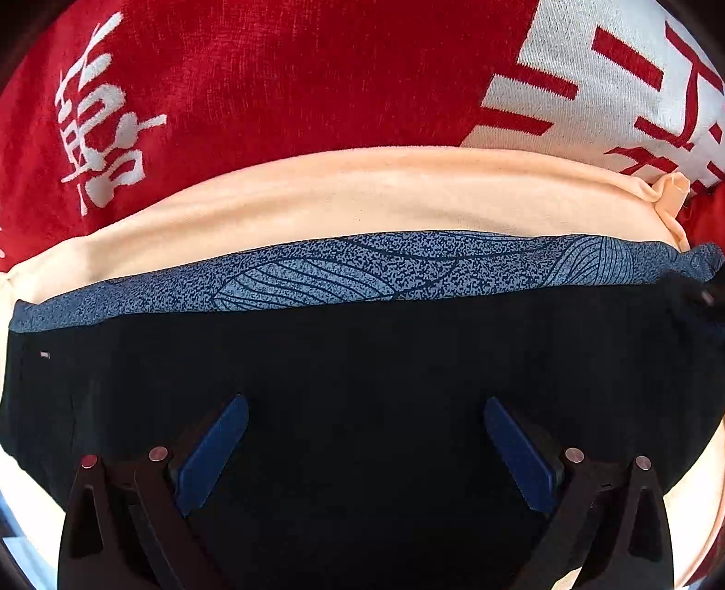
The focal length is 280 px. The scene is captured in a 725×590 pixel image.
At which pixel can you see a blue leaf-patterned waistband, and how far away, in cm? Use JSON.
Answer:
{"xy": [385, 269], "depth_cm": 18.9}

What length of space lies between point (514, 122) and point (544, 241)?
0.133m

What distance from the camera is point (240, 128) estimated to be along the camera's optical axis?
0.661 ft

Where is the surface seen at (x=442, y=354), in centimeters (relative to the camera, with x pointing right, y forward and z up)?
(4.7, 16.1, -3.5)

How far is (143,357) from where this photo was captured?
174mm

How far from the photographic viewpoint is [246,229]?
0.709 ft

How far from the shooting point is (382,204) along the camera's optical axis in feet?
0.702

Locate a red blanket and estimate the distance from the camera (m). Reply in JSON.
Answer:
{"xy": [270, 80], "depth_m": 0.167}

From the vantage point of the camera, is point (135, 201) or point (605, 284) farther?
point (135, 201)

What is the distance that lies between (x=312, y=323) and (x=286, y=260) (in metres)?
0.050

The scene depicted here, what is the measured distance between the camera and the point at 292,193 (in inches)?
8.77

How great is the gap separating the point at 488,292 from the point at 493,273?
15mm

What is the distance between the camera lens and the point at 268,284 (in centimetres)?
19.0

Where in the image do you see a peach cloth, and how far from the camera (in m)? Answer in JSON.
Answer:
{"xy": [362, 195], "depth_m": 0.217}

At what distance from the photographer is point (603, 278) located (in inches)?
6.95

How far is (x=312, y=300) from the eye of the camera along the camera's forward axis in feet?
0.609

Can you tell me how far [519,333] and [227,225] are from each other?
0.783ft

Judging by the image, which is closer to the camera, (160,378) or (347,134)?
(160,378)

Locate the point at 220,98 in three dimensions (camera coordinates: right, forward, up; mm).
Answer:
(-114, 170, 162)
